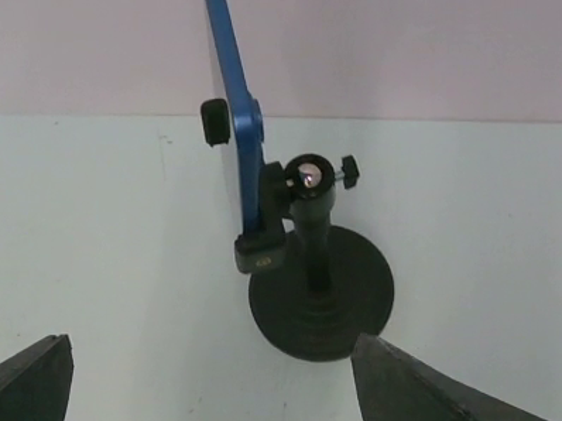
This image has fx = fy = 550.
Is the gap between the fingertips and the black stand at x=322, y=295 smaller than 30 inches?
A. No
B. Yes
B
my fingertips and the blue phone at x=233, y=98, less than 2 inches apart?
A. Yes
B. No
B
